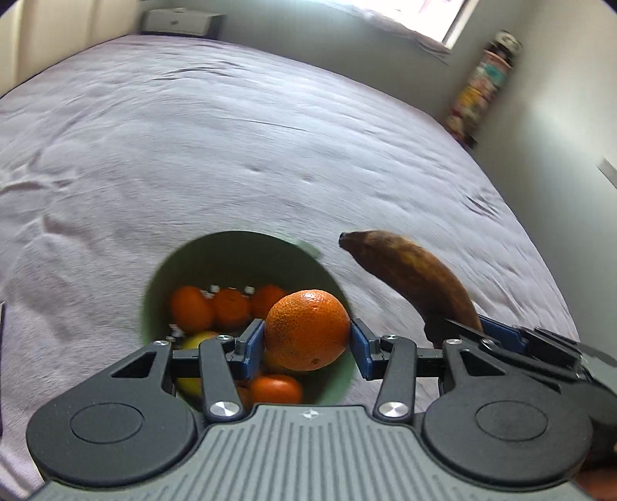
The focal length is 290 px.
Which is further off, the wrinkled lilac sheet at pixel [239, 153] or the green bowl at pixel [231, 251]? wrinkled lilac sheet
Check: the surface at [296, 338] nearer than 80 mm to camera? No.
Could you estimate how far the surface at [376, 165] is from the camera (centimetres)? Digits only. 68.5
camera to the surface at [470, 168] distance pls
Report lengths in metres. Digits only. 1.084
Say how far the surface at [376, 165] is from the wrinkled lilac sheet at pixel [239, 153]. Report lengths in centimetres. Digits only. 34.8
